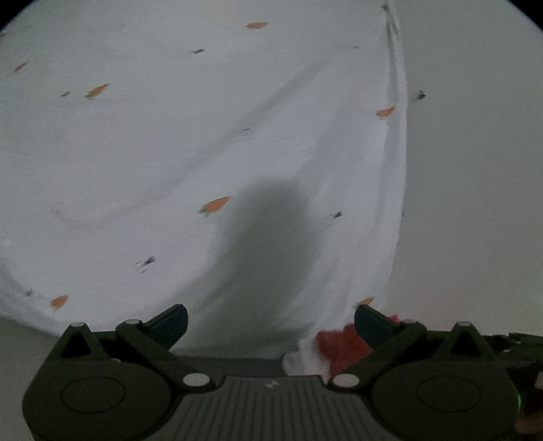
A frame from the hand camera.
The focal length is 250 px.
From the camera's viewpoint, is the spot at pixel x=89, y=300 closer in than the spot at pixel x=202, y=358? Reply YES or NO. YES
distance from camera to the spot at pixel x=100, y=312? Answer in meters. No need to be exact. 0.49 metres
Who's farther from the camera here, the spot at pixel x=479, y=276 or the spot at pixel x=426, y=230? the spot at pixel x=426, y=230
need distance the spot at pixel x=89, y=300 to the spot at pixel x=479, y=276
Answer in meters. No need to be exact. 0.91 metres
So how far away from us is the spot at pixel x=326, y=304 in this picture? Answer in meters. No need to be exact. 0.64 metres
Tell me the distance from the viewpoint to the spot at pixel x=217, y=70. Answer in meters. No need to be exact. 0.51 metres
Let me check the distance from the spot at pixel x=326, y=304 to the spot at pixel x=426, y=230. Answer in meters. No need to be exact. 0.34 metres
